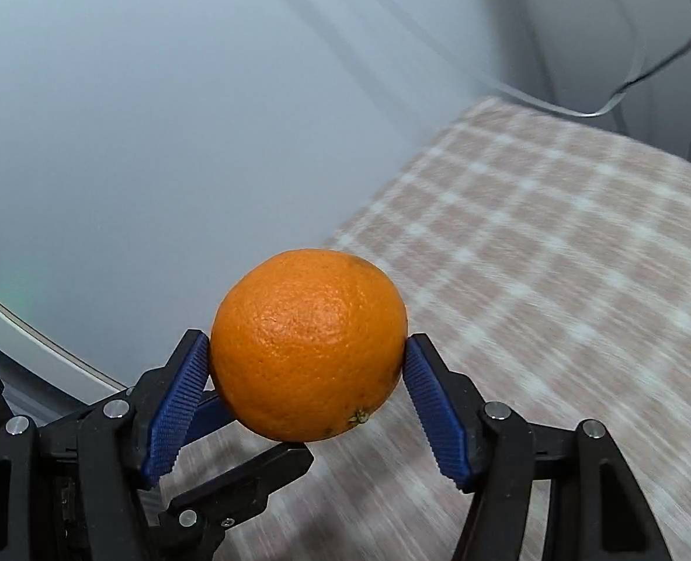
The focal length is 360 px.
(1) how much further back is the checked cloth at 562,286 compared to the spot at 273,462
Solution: approximately 2.8 in
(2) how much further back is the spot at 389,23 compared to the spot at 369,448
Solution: approximately 2.9 in
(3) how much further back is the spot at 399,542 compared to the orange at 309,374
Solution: approximately 1.8 in
